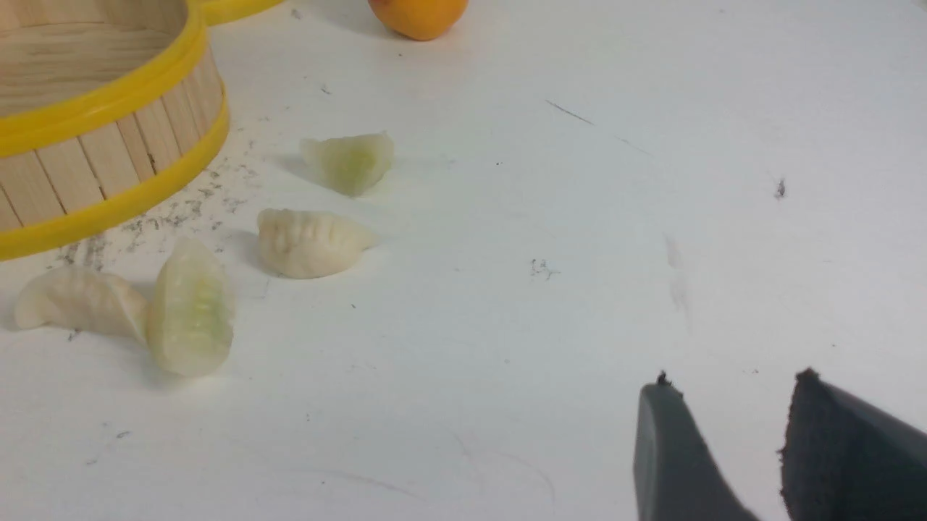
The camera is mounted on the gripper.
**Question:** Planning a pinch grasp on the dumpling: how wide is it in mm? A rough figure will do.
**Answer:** That'd be about 32 millimetres.

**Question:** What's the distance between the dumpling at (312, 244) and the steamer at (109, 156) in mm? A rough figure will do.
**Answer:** Somewhere around 113 millimetres.

